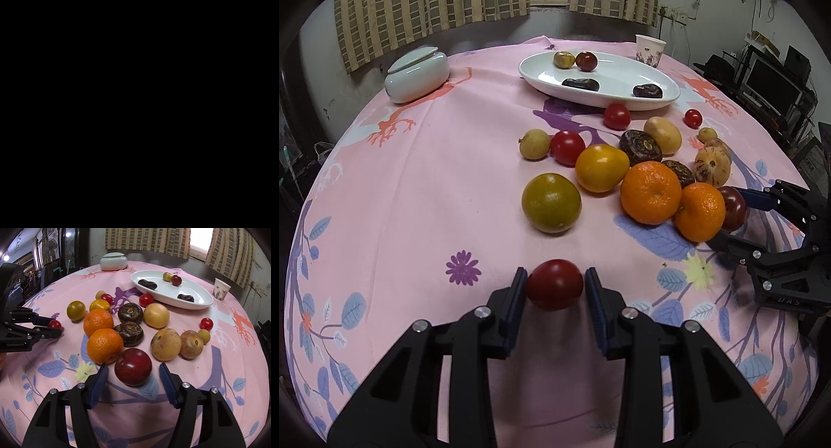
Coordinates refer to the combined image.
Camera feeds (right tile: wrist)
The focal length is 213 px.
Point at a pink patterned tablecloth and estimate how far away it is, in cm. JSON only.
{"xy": [434, 179], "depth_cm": 17.2}
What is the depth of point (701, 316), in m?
0.112
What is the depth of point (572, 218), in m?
0.134
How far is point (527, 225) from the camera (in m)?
0.152
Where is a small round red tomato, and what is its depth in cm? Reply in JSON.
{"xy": [555, 289], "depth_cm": 10.1}
